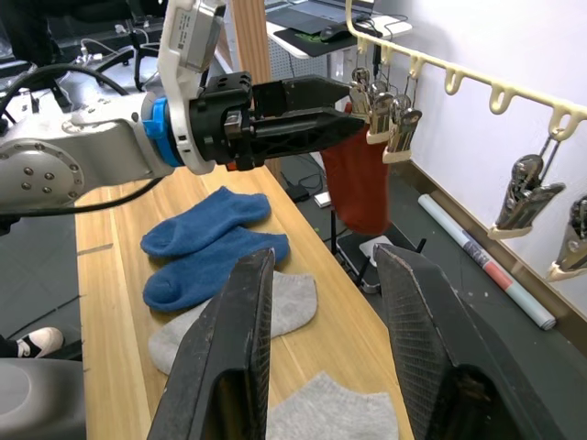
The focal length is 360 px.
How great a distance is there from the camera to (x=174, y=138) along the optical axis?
0.823 ft

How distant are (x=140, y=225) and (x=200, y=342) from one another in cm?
50.7

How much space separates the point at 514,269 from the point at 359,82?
3.578 feet

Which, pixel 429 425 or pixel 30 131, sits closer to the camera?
pixel 429 425

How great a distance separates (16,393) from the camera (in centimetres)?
35.5

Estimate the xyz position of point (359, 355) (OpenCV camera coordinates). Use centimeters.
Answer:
(6.6, 14.0, 36.2)

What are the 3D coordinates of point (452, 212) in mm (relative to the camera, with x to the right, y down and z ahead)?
(584, -19, 1311)

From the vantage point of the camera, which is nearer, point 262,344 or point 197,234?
point 262,344

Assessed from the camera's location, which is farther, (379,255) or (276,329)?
(276,329)

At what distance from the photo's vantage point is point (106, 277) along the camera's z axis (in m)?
0.457

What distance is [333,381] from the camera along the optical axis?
341 millimetres

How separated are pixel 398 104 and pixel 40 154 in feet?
0.837

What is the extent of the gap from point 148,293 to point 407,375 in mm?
379

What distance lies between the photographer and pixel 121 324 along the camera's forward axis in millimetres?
405

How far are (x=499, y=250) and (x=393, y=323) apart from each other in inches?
49.02

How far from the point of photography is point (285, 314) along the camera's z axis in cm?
39.3

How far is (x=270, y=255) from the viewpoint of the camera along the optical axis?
0.318 feet

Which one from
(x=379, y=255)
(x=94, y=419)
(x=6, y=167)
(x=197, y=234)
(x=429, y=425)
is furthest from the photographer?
(x=197, y=234)

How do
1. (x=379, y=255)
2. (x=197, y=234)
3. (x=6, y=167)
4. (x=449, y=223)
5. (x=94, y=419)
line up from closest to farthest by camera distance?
(x=379, y=255), (x=6, y=167), (x=94, y=419), (x=197, y=234), (x=449, y=223)

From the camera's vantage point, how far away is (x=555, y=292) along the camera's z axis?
1016 millimetres

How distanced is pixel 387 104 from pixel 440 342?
9.74 inches

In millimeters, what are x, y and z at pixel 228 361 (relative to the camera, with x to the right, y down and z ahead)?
(-11, 25, 61)

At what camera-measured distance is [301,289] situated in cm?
41.8
